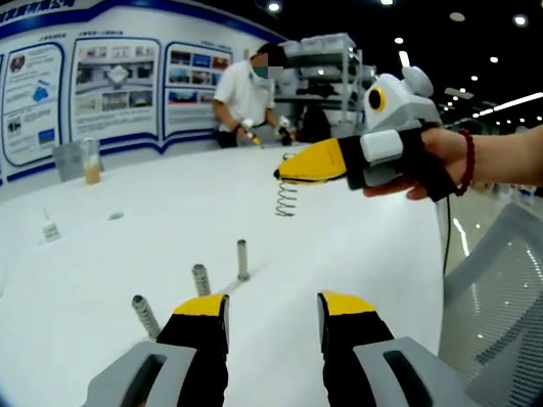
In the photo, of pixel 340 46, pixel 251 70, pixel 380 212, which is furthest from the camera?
pixel 340 46

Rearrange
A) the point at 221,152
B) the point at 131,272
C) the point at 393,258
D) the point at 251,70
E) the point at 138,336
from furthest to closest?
the point at 251,70, the point at 221,152, the point at 393,258, the point at 131,272, the point at 138,336

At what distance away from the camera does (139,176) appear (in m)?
0.712

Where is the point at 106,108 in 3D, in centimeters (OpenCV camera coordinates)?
(-153.3, -85.6, 143.9)

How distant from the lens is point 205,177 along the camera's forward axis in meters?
0.714

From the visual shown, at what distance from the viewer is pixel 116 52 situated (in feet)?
4.138

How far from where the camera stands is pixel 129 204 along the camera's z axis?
1.559ft

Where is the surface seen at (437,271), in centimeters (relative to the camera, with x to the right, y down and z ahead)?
(26.9, 11.5, 26.5)

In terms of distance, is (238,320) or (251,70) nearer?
(238,320)

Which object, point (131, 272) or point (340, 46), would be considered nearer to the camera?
point (131, 272)

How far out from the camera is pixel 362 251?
33.8cm

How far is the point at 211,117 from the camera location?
2.457 meters

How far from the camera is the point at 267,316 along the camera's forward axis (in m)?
0.216

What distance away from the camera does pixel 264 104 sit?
159.1cm

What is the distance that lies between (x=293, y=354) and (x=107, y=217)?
18.40 inches

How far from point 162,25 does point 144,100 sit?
0.891m

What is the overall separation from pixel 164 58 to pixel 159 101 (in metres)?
0.487

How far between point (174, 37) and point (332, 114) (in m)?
2.676

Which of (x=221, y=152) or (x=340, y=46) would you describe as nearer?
(x=221, y=152)

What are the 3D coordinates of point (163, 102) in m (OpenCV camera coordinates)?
(-1.145, -1.049, 1.902)

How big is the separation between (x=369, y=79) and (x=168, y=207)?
361.1 centimetres

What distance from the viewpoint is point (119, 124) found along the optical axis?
1.605 metres

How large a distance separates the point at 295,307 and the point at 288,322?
2.5cm
